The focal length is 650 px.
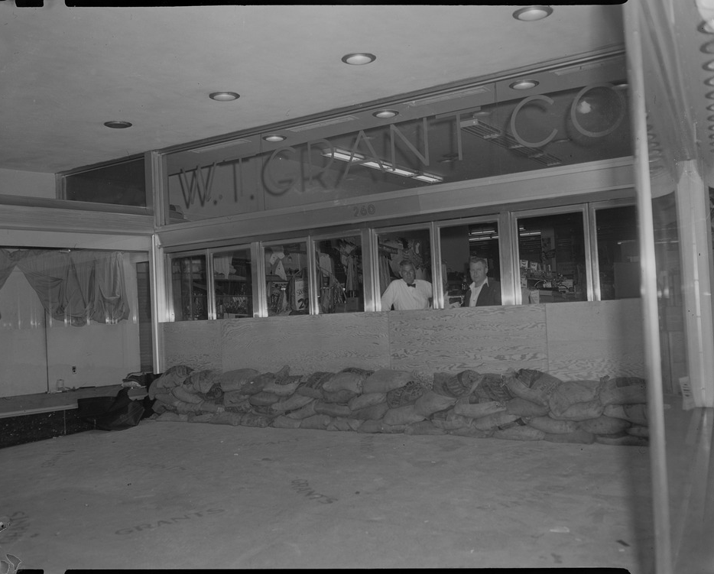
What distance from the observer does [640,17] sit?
7.43ft

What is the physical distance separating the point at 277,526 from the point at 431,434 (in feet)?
7.91

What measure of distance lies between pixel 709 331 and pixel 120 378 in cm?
642

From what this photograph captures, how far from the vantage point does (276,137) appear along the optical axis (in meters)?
7.28

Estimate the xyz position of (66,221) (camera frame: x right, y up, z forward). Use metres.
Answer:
(-3.18, 0.72, 7.13)

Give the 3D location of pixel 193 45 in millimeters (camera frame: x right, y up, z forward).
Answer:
(-1267, 1874, 5077)

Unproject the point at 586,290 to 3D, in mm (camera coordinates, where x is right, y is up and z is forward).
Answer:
(1988, -33, 5686)

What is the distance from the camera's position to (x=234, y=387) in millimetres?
6989

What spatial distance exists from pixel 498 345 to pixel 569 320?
0.68m

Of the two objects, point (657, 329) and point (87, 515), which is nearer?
point (657, 329)

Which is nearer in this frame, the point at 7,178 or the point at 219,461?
the point at 219,461

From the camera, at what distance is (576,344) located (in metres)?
5.54

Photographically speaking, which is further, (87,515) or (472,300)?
(472,300)

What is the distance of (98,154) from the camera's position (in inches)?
314

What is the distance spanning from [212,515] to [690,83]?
3.36m

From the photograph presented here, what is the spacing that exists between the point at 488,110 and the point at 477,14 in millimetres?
1413

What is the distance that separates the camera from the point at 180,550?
321 centimetres

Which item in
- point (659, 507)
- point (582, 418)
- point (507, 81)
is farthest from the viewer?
point (507, 81)

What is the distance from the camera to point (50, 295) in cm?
736

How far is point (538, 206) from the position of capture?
5.90 meters

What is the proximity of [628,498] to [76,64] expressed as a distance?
5.12 metres

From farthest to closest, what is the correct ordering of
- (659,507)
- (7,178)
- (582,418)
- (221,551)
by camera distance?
(7,178) → (582,418) → (221,551) → (659,507)

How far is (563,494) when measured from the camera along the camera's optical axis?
12.7 ft
